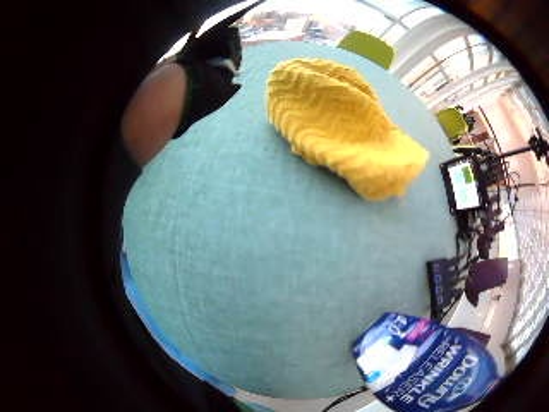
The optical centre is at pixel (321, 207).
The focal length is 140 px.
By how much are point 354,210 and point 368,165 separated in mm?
54

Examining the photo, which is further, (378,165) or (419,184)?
(419,184)

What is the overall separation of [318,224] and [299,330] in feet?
0.42

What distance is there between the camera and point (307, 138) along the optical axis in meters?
0.14

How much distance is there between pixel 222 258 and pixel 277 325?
0.09 m

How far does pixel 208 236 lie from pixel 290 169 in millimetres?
118

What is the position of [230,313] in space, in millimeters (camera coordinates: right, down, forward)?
(-99, 115, 102)

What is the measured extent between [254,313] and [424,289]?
25.5 cm

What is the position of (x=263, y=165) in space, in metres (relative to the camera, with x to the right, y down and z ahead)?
(-0.065, -0.047, 0.145)

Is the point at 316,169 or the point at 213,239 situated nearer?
the point at 213,239

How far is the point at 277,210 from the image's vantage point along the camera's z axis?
14.0 cm

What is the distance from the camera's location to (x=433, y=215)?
0.20 meters

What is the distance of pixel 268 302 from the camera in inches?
4.63

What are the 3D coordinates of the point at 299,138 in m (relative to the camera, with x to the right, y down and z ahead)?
(-0.024, -0.074, 0.138)

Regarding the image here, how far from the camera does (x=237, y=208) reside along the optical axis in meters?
0.13

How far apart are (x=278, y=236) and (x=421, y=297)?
248 mm

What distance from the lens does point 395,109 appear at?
252 millimetres

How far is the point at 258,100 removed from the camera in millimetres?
158

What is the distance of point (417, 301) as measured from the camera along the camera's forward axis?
0.16 m

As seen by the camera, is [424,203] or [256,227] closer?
[256,227]

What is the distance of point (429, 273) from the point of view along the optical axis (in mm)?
172
